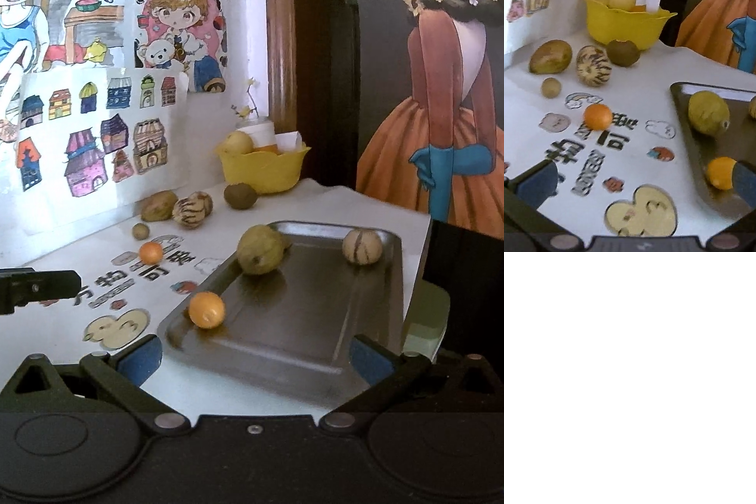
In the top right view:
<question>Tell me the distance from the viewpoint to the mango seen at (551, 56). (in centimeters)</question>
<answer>39.0 centimeters, roughly.</answer>
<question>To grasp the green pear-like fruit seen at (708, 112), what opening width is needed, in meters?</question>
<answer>It's about 0.055 meters across.</answer>
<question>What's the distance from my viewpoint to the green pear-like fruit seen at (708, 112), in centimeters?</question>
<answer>Depth: 33.0 centimeters.</answer>
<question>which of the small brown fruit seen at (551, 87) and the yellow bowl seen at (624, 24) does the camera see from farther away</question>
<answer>My answer is the yellow bowl.</answer>
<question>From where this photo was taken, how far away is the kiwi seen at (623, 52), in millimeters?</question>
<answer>Around 493 millimeters.</answer>
